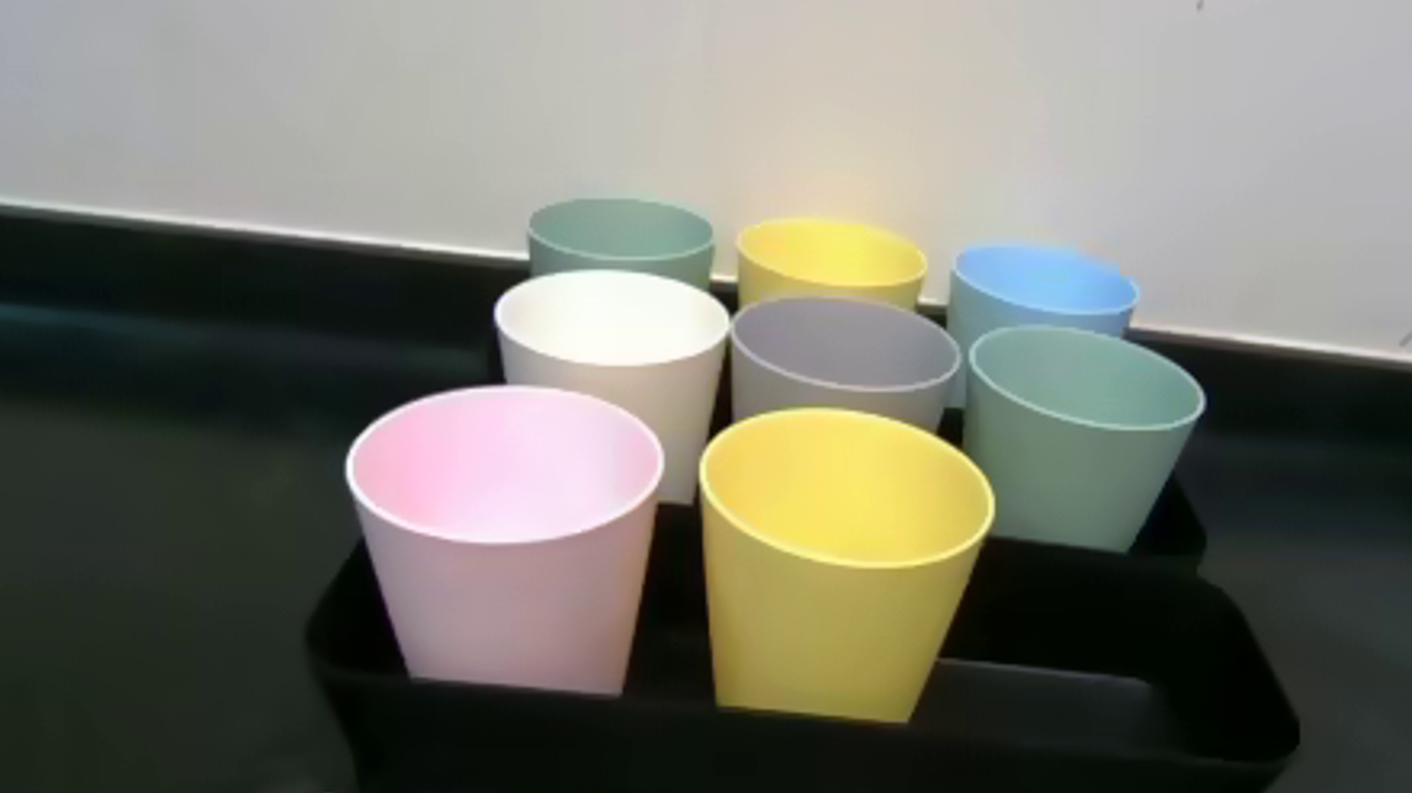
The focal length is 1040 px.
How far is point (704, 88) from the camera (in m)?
0.457
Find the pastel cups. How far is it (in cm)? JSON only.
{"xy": [842, 579], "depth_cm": 24.6}
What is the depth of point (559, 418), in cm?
29.0
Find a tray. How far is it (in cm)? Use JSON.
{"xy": [813, 775], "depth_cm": 27.5}
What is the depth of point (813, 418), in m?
0.295
